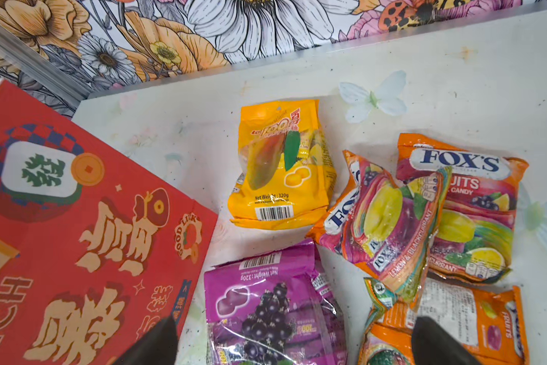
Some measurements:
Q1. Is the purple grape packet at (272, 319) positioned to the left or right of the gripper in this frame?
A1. My answer: left.

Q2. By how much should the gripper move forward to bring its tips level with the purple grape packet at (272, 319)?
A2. Approximately 11.4 cm.

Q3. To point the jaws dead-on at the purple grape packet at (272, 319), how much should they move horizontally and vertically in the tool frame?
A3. It's 2.0 cm to the left and 14.2 cm down in the gripper's frame.

